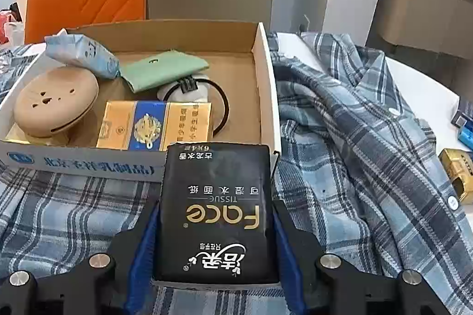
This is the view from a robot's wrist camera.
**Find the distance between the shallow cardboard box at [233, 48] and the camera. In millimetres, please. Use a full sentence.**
Looking through the camera, the shallow cardboard box at [233, 48] is about 310 millimetres away.

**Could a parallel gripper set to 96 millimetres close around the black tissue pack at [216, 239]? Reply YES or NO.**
YES

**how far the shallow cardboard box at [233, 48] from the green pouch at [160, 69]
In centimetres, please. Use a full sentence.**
Between the shallow cardboard box at [233, 48] and the green pouch at [160, 69], the distance is 10.3 centimetres.

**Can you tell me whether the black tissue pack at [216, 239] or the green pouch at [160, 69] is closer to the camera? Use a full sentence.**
Weighing the black tissue pack at [216, 239] against the green pouch at [160, 69] for camera distance, the nearer is the black tissue pack.

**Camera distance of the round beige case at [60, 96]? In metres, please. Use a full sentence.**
The z-distance from the camera to the round beige case at [60, 96] is 0.210 metres.

